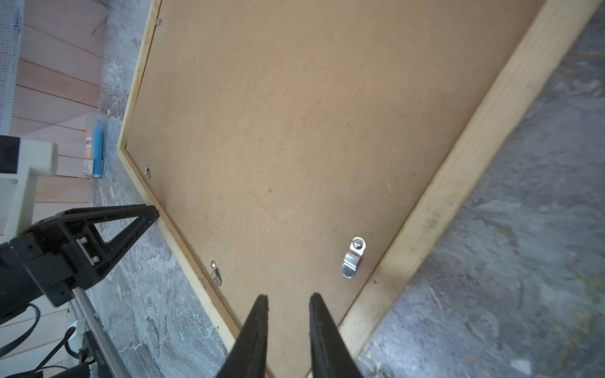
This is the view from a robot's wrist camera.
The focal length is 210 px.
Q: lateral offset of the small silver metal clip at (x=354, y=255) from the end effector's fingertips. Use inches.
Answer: Right: 1.6 inches
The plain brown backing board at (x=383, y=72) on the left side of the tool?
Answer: Nope
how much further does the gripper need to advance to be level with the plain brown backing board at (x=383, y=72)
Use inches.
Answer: 2.8 inches
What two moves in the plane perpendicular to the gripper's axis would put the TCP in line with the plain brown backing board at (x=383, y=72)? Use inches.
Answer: Right: 2.2 inches, up: 3.4 inches
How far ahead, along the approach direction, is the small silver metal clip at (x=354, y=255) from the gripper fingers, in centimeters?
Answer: 3.3 centimeters
